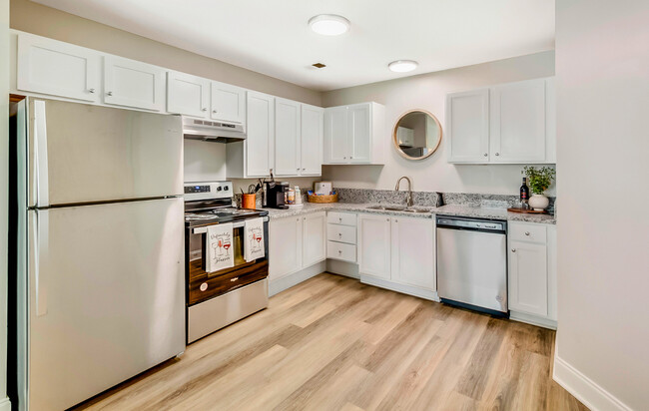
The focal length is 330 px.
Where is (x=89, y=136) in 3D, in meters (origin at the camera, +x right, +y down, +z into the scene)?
(-1.33, -0.39, 1.87)

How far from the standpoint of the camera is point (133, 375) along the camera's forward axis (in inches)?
83.7

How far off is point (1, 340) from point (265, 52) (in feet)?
9.69

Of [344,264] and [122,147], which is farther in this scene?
[344,264]

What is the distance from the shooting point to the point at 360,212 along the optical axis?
3.86m

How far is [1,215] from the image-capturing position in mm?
1743

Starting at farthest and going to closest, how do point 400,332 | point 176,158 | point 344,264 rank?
point 344,264 > point 400,332 > point 176,158

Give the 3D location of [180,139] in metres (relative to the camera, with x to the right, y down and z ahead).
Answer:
(-1.01, -0.46, 2.33)

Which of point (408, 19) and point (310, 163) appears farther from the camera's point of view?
point (310, 163)

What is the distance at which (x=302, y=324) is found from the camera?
292cm

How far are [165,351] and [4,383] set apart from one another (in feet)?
2.64

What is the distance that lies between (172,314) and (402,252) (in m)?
2.29

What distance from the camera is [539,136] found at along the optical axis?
3.01 meters

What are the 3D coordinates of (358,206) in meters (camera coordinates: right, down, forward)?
(0.42, 0.02, 4.08)

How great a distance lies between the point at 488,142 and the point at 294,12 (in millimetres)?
2181

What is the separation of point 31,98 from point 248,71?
250 cm

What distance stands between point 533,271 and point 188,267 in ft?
9.28

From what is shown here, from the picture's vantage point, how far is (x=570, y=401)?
1.92 meters

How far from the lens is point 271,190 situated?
382cm

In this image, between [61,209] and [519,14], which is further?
[519,14]

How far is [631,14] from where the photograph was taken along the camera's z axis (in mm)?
1642

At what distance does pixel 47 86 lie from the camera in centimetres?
218

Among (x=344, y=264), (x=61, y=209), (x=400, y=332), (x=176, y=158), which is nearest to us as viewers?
(x=61, y=209)
